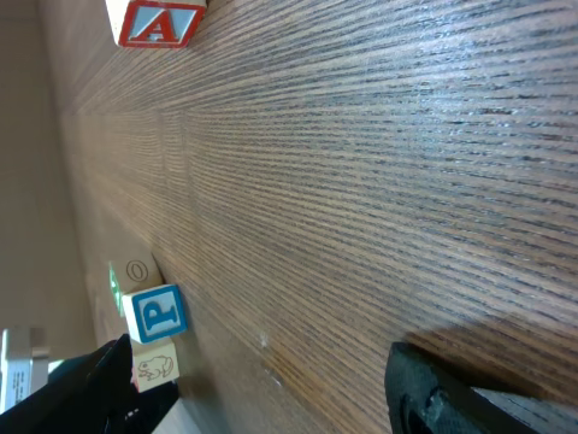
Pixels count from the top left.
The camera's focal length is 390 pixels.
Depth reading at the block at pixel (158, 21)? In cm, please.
14.2 cm
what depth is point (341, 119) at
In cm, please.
9.7 cm
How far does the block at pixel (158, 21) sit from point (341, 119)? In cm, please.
9.0 cm
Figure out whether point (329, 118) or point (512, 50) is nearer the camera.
point (512, 50)
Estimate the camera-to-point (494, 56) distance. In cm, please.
6.6 cm
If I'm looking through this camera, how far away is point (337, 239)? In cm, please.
10.7 cm
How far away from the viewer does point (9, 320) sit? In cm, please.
66.1 cm
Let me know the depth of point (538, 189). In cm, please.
6.5 cm
